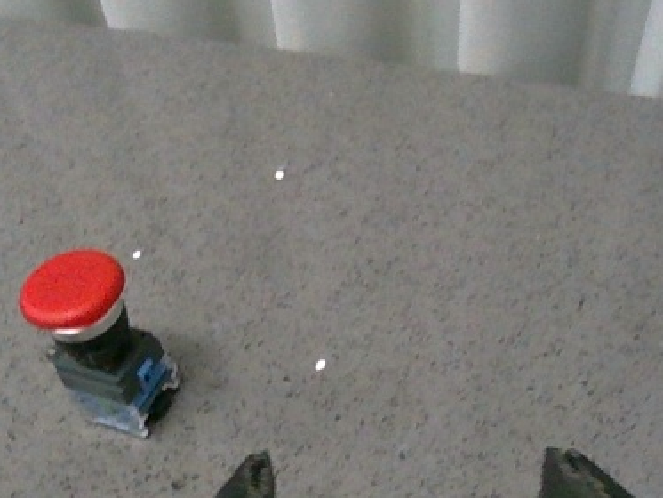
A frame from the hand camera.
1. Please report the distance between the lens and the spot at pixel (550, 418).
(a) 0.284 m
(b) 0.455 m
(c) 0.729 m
(a)
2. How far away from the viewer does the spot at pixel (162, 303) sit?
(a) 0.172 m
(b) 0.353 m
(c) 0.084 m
(b)
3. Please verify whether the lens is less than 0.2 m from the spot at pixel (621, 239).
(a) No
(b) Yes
(a)
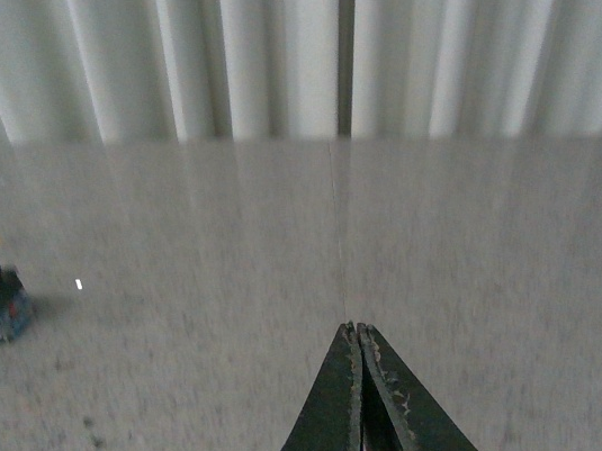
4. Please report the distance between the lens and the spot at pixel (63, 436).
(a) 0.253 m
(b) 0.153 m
(a)
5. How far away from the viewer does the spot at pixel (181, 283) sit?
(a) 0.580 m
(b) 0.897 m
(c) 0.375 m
(c)
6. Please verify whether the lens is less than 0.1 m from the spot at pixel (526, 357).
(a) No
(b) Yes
(a)
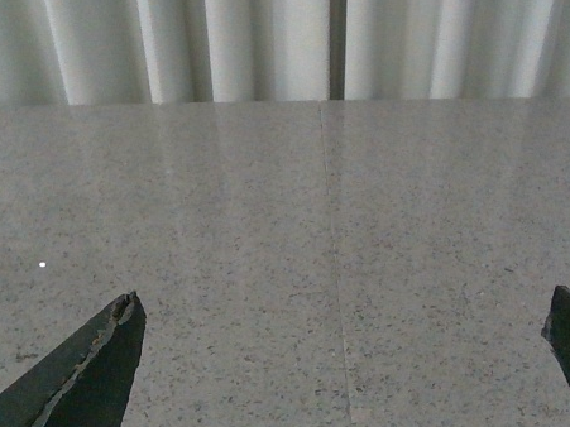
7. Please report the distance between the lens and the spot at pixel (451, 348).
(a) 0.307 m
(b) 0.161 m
(a)
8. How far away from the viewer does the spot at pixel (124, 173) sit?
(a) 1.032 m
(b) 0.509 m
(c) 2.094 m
(b)
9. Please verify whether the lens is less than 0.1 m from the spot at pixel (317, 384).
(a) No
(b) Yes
(a)
